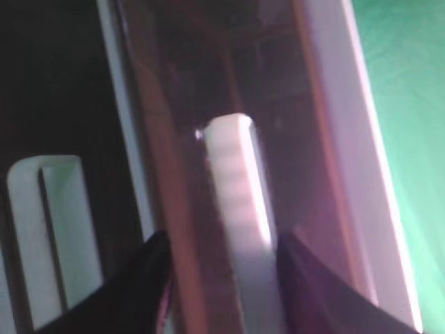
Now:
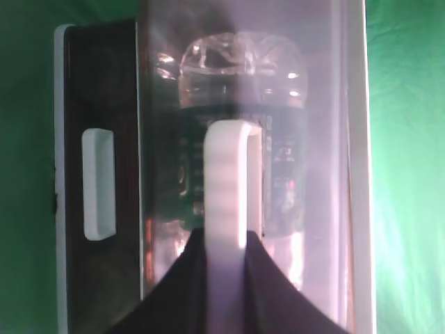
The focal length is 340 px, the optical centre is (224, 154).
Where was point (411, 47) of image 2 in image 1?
out of view
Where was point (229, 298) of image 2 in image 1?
moved
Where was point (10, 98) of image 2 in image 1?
out of view
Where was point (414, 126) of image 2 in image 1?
[422, 95]
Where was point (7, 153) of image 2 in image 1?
out of view
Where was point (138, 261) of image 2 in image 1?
out of view
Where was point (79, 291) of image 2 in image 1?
out of view
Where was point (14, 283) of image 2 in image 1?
out of view
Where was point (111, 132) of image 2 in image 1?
out of view
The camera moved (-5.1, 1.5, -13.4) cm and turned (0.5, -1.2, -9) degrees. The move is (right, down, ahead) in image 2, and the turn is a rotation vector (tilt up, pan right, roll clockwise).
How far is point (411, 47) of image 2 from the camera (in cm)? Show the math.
Match in image 1: out of view, so can't triangulate
Depth ≈ 47.2 cm
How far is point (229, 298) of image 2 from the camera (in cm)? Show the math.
Match in image 1: it moved, so can't triangulate
Depth ≈ 9.7 cm
